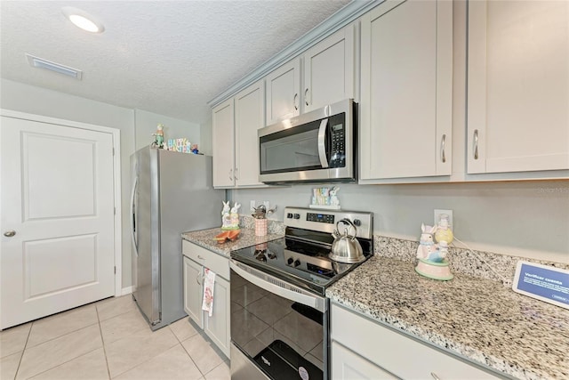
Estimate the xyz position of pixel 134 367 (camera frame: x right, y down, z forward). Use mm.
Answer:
(-1103, 1302, 1545)

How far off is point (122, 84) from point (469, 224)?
2.91m

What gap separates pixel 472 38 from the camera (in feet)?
2.65

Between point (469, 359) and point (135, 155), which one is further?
point (135, 155)

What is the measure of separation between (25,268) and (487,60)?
147 inches

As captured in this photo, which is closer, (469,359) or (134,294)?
(469,359)

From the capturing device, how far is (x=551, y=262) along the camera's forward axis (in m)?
0.85

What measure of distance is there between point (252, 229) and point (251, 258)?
1.00 meters

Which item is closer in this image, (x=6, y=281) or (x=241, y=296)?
(x=241, y=296)

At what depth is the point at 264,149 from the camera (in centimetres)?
161

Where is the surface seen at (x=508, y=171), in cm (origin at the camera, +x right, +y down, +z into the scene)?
(80, -7, 75)

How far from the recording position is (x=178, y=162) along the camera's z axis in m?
2.08

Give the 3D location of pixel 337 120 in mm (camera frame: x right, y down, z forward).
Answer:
(291, -382, 1155)

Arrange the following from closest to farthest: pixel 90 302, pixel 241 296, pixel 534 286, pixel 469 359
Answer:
pixel 469 359, pixel 534 286, pixel 241 296, pixel 90 302

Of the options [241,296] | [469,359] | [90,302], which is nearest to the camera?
[469,359]

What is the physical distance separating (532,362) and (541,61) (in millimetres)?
898

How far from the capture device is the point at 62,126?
87.6 inches

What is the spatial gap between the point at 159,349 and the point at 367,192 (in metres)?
2.07

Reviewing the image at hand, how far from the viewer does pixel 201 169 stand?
89.0 inches

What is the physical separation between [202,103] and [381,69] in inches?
81.5

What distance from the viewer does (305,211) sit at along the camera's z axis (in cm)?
168

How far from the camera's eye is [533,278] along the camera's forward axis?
84cm

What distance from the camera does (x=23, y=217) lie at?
204 cm
